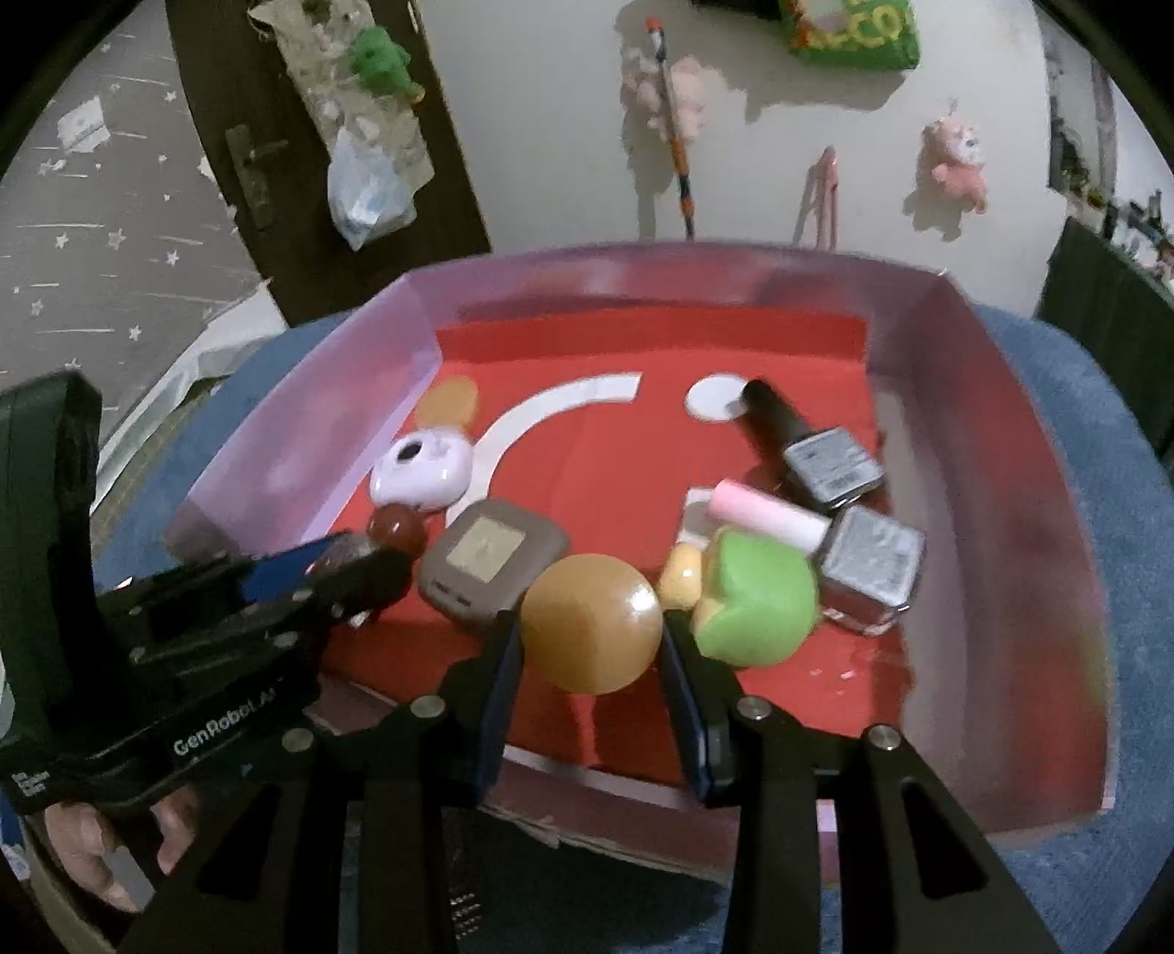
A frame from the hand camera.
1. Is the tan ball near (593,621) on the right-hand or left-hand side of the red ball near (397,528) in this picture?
right
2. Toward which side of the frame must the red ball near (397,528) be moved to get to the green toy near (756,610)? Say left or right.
right
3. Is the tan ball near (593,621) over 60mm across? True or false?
false
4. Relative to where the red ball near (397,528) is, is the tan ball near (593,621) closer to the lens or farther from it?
closer
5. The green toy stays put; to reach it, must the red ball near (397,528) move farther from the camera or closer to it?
closer
